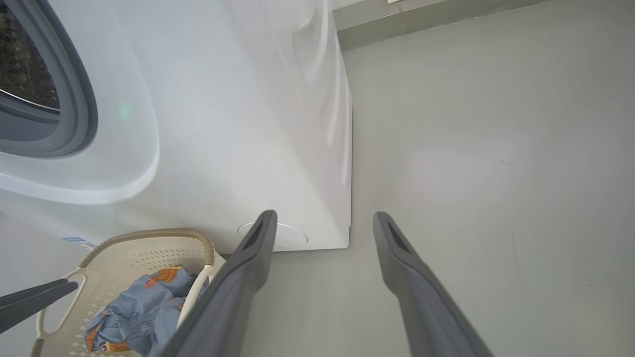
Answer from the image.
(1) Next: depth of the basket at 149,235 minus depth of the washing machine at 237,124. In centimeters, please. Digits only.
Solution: 19.4
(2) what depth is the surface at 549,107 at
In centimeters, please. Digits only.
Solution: 45.4
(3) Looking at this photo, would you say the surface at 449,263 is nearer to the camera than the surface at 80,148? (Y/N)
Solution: N.
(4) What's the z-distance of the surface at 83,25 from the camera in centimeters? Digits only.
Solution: 16.4
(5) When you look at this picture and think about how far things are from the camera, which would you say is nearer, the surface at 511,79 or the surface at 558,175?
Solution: surface at 558,175
